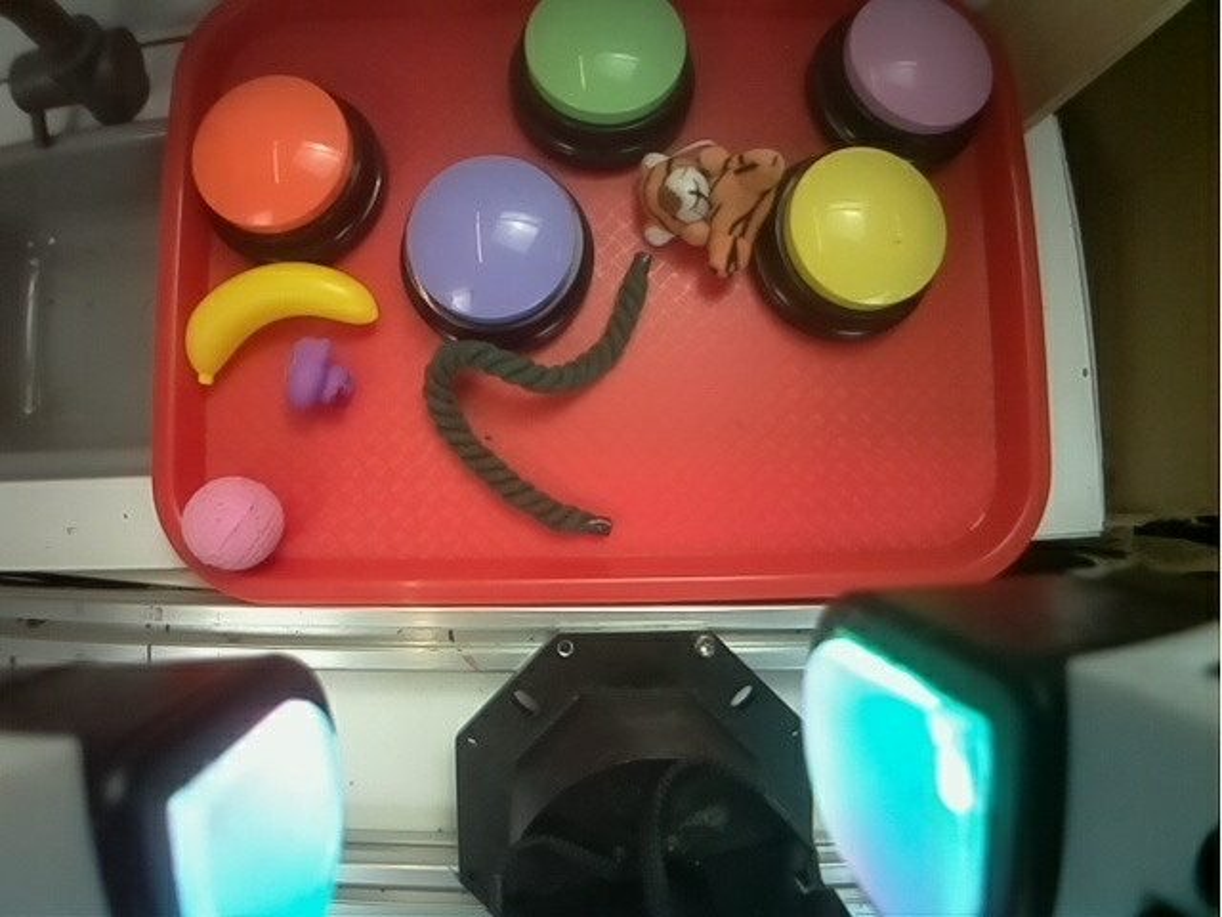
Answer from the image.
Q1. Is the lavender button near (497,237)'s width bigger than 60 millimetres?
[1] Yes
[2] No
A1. [1]

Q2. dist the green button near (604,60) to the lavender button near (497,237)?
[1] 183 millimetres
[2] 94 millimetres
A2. [2]

